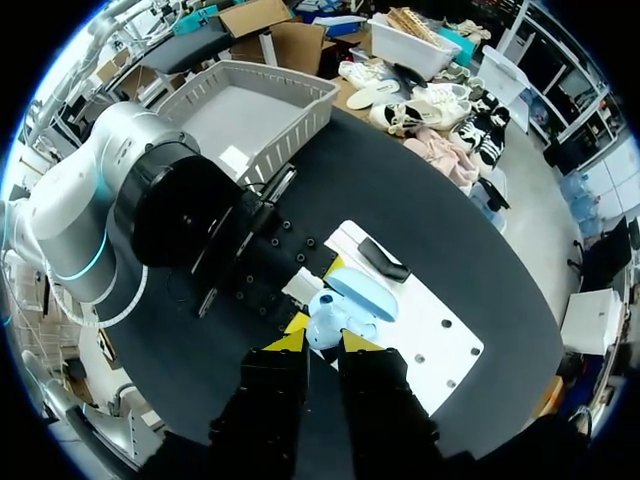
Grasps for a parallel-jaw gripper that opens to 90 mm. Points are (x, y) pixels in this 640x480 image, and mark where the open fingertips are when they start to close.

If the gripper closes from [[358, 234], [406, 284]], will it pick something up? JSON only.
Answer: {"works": true}

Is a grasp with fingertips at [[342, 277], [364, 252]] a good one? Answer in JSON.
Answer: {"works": false, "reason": "finger_hits_object"}

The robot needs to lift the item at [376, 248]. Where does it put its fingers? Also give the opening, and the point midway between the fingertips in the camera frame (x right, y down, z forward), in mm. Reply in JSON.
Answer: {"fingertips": [[369, 275], [389, 250]], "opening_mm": 42, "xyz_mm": [70, 15, 259]}

